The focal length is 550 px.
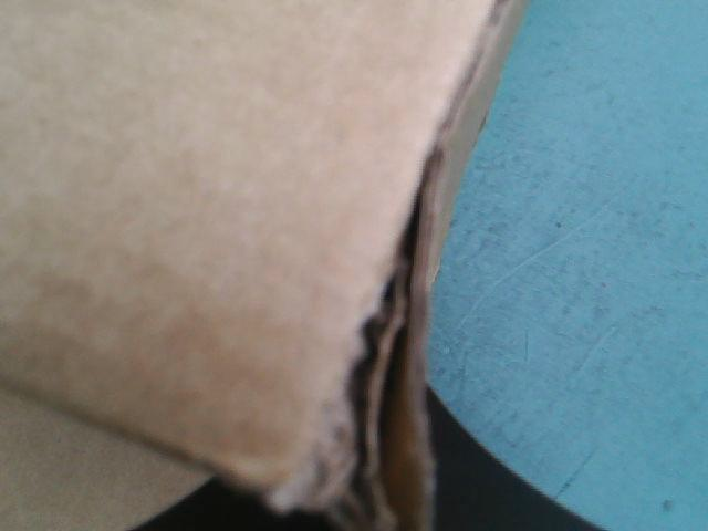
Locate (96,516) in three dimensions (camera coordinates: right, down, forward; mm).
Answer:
(-101, 109, 217)

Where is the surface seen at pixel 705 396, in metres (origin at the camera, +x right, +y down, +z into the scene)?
(0.144, 0.064, 0.226)

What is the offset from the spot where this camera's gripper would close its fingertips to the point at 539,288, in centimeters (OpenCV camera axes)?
(8.1, -1.1, 11.9)

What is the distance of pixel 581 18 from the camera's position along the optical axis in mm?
284

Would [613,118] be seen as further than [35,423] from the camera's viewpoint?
Yes

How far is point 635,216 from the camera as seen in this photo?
0.250 m

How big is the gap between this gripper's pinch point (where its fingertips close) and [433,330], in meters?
0.120

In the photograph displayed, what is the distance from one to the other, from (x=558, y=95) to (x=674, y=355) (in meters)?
0.130

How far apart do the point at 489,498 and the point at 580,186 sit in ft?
0.712

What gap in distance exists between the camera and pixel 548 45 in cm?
27.9

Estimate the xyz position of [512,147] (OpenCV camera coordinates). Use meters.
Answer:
(0.076, -0.044, 0.262)

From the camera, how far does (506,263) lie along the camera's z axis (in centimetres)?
24.5

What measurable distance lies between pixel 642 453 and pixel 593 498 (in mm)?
27

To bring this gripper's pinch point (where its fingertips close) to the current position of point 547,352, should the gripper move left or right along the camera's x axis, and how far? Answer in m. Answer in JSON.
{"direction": "right", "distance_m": 0.081}

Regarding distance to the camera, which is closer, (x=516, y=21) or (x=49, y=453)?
(x=49, y=453)

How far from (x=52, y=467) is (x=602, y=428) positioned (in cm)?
22.3

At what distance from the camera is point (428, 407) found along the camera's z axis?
9.5 centimetres

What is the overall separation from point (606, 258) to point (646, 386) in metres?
0.056

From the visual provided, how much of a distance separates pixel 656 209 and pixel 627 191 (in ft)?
0.048

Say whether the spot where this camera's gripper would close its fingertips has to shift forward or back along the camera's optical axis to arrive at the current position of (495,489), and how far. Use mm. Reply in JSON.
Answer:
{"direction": "back", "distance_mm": 54}

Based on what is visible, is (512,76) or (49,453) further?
(512,76)

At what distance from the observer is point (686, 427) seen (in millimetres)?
223

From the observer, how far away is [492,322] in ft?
0.779

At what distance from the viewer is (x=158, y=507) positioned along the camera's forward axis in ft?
0.714

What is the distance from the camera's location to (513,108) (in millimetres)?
268
